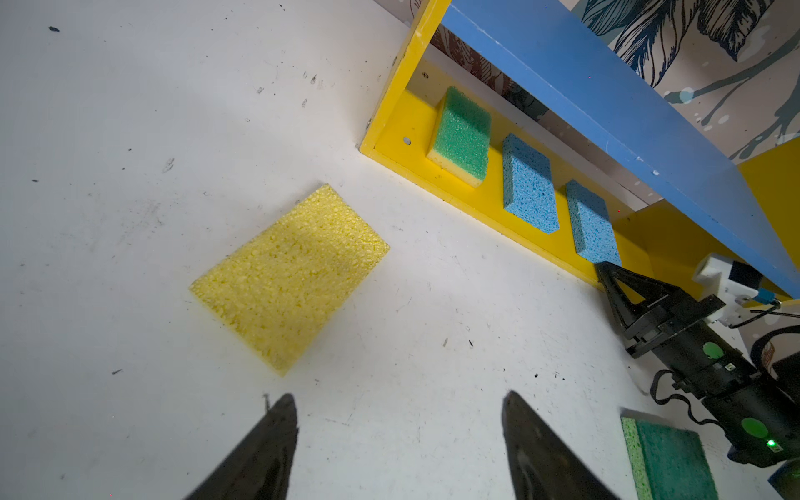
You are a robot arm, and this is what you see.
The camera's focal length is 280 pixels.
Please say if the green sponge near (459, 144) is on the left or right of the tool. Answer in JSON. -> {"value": "right"}
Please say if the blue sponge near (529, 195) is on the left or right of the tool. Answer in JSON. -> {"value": "right"}
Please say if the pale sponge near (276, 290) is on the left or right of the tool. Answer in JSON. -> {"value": "left"}
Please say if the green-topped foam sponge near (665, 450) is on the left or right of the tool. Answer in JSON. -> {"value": "right"}
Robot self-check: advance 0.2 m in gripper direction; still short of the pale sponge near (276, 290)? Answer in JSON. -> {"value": false}
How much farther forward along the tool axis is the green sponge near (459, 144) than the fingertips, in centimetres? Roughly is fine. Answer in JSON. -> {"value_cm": 27}
